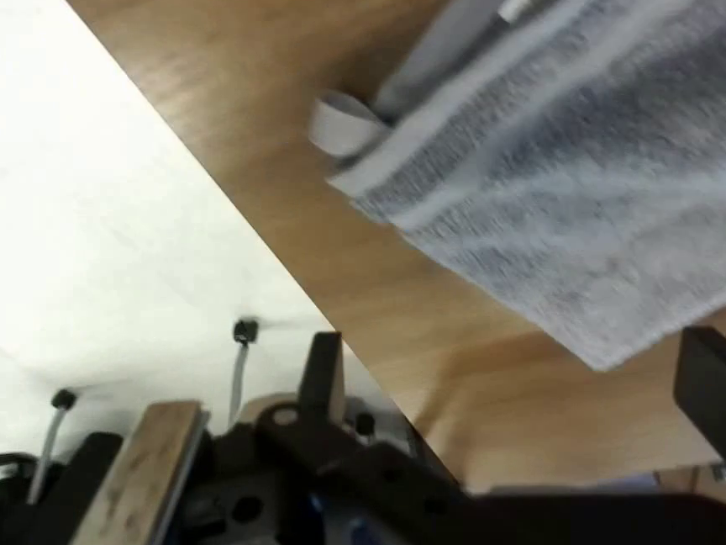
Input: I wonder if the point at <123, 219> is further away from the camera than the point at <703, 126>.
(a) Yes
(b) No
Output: a
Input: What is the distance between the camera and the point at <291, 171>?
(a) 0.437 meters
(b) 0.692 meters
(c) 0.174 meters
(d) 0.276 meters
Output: d
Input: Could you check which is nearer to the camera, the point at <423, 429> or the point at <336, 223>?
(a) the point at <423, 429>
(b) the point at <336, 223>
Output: b
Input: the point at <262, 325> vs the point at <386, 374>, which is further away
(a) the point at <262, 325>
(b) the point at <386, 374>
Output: a
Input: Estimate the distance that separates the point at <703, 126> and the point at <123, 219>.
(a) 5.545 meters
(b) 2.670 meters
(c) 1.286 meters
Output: c
